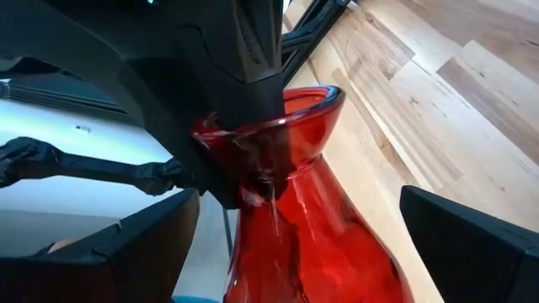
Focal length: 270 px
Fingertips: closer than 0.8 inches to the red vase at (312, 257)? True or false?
False
